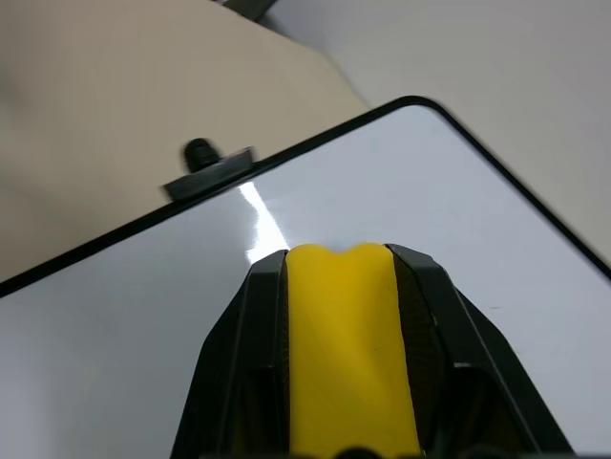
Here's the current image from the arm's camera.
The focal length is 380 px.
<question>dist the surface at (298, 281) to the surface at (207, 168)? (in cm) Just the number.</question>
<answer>4.8</answer>
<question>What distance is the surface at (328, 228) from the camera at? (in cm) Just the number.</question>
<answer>11.5</answer>
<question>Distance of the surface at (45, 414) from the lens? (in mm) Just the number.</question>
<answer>85</answer>
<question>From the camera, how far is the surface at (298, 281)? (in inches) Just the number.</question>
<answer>3.6</answer>
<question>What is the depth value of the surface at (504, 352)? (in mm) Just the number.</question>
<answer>63</answer>
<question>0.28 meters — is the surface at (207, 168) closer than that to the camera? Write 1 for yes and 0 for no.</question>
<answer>1</answer>
